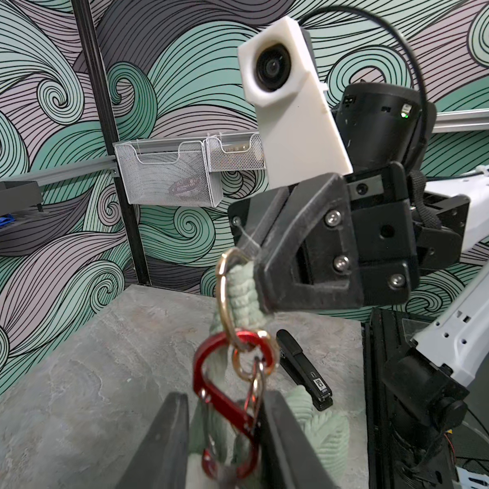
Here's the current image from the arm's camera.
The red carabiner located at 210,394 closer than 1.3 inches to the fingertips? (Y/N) Y.
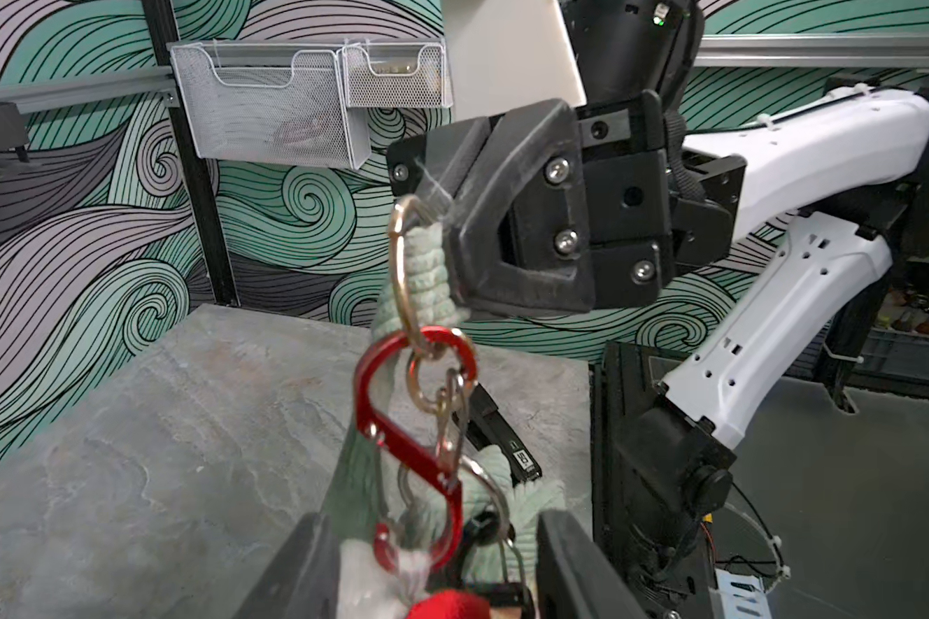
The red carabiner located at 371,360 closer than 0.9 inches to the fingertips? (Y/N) N.
